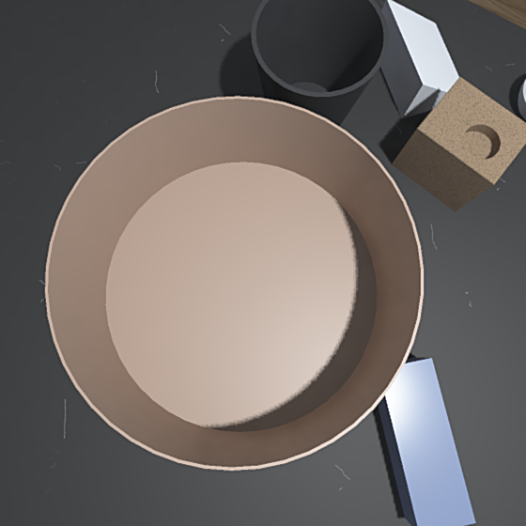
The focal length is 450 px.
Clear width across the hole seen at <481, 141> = 1.0 in
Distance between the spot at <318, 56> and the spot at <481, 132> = 5.3 in
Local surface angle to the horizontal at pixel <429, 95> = 90 deg
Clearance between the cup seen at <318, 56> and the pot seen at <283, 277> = 0.3 in
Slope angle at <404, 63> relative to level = 90 deg
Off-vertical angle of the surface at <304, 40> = 8 deg
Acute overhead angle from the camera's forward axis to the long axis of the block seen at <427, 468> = 13 deg
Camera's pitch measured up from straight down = 11 deg
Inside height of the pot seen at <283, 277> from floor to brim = 3.6 in
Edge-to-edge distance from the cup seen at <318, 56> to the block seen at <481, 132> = 1.8 in
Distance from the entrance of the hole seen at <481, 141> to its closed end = 0.4 in
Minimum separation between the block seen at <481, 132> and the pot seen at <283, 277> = 2.1 in
